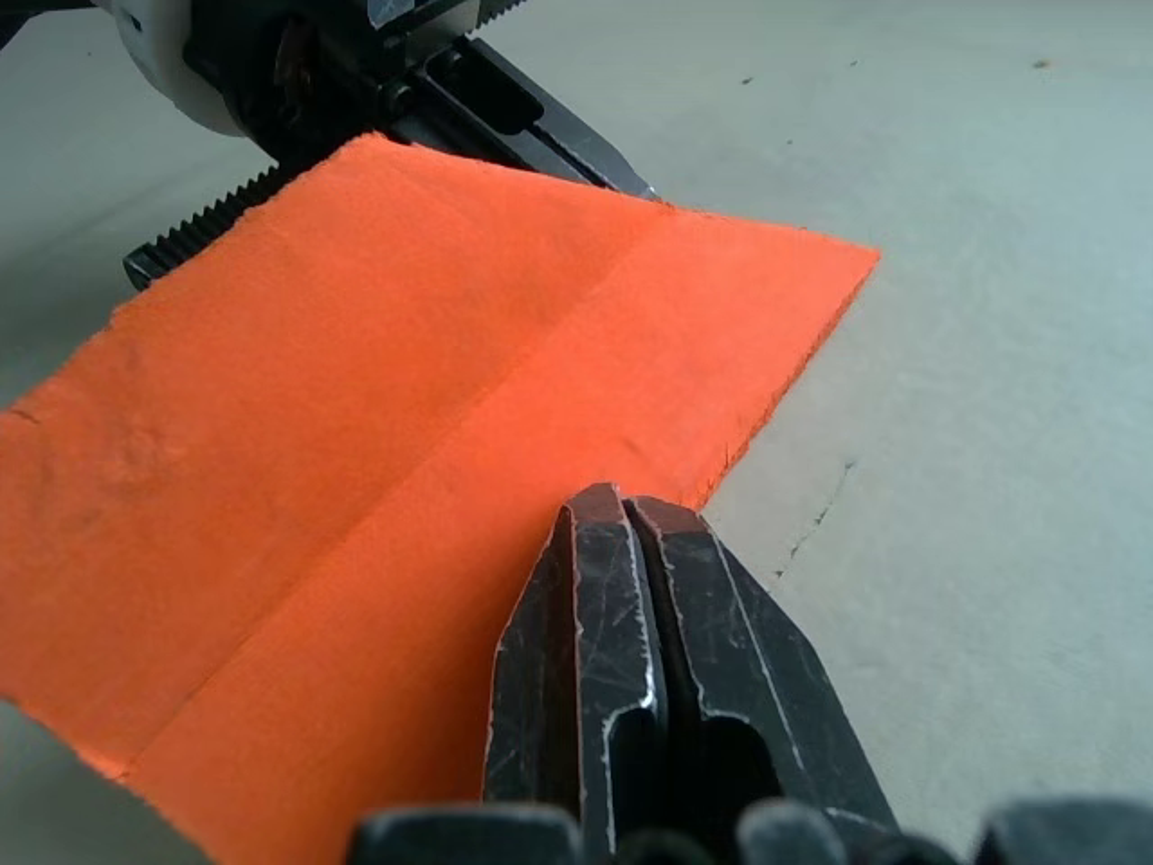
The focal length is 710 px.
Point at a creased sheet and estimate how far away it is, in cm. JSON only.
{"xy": [415, 395], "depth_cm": 12.4}
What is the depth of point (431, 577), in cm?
10.1
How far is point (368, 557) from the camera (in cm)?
10.4
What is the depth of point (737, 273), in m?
0.126
